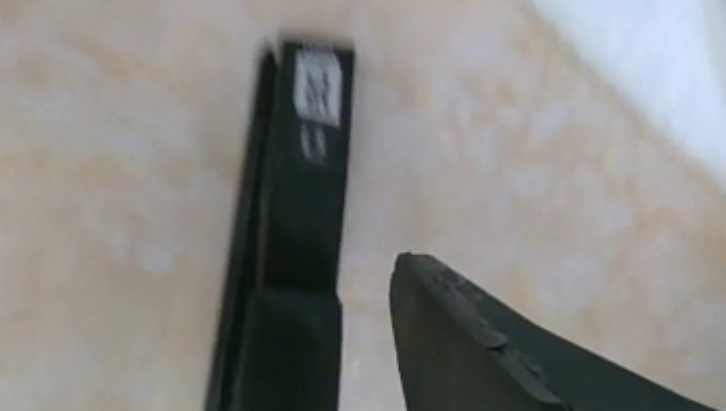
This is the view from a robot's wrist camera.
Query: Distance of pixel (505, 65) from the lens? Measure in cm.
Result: 32 cm
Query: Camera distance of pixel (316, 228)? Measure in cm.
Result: 26 cm
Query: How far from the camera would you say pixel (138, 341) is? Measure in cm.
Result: 30 cm
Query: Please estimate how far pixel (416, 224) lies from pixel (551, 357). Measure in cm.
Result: 21 cm
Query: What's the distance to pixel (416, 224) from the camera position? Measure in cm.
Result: 32 cm
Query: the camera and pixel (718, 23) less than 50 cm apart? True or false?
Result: true
